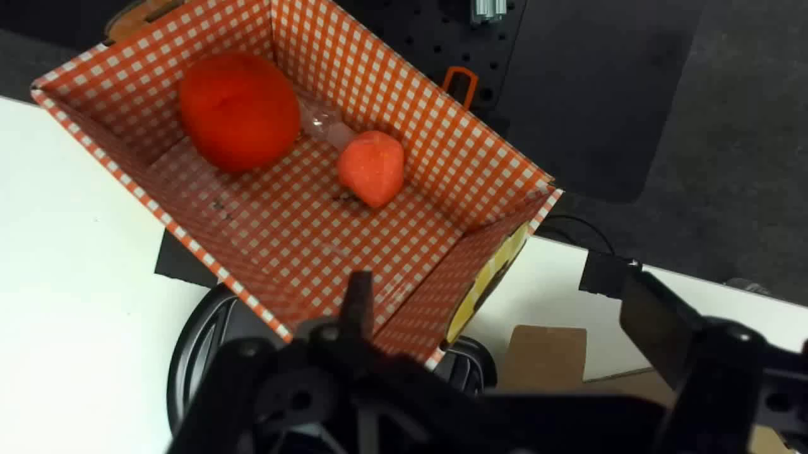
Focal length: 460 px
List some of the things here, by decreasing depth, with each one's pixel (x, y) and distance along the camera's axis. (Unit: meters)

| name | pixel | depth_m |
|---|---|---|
| red checkered box | [285, 236] | 0.344 |
| brown cardboard piece | [536, 359] | 0.343 |
| red strawberry | [371, 165] | 0.328 |

